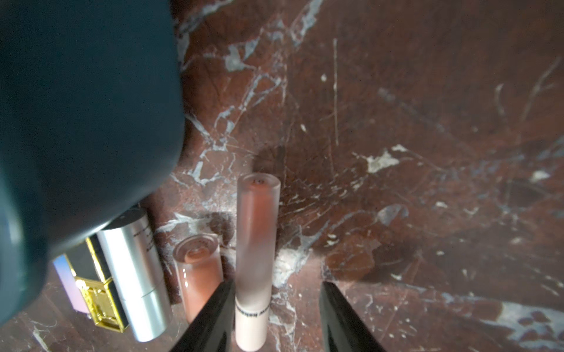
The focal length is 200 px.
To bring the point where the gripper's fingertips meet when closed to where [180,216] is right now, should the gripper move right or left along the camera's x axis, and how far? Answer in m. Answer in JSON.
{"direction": "left", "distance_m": 0.055}

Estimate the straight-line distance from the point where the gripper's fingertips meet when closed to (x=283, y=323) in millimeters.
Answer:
43

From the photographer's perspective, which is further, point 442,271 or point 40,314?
point 40,314

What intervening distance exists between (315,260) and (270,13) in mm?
103

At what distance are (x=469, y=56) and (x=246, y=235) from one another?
0.322 ft

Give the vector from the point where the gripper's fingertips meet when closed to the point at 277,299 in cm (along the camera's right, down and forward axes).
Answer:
(0.1, 1.6, 2.1)

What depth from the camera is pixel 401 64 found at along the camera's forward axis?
2.68 inches

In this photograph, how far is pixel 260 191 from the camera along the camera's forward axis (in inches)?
3.05

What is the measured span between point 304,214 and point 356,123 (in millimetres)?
44

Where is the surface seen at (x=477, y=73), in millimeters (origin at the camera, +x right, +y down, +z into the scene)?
(66, -32, 65)

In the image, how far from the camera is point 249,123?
0.284 ft

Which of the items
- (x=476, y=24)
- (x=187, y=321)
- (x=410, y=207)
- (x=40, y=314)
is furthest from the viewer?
(x=40, y=314)

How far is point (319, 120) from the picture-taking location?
8.0 cm

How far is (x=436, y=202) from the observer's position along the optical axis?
80 mm

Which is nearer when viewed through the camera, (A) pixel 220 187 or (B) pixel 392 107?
(B) pixel 392 107

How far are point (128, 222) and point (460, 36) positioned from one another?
0.155 metres

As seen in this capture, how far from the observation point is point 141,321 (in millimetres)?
120

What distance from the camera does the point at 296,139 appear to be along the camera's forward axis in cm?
8.4

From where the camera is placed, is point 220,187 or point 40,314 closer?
point 220,187

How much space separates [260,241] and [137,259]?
7.4 cm

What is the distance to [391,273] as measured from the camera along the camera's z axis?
9.5 cm

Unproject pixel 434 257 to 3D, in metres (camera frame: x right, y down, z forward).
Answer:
(0.070, 0.033, 0.087)

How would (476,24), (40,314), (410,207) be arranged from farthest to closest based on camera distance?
(40,314), (410,207), (476,24)

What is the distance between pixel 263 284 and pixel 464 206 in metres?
0.091

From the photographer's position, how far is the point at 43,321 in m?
0.197

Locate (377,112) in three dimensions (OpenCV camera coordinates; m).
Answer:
(0.038, -0.023, 0.074)

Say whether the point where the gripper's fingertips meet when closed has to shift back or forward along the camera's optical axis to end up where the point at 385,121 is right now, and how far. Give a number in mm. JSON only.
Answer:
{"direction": "back", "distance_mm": 20}
